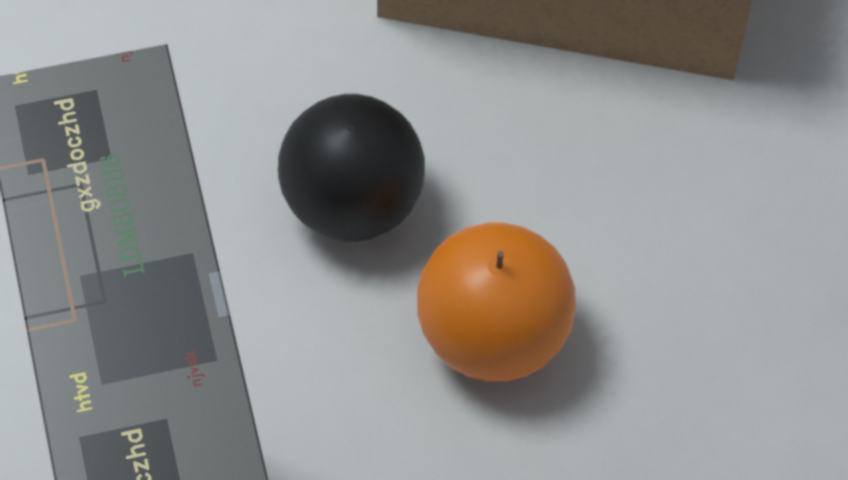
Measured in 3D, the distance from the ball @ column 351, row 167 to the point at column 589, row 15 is 136 mm.
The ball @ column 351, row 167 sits 977 mm from the camera.
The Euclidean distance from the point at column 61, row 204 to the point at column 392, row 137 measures 291 mm.
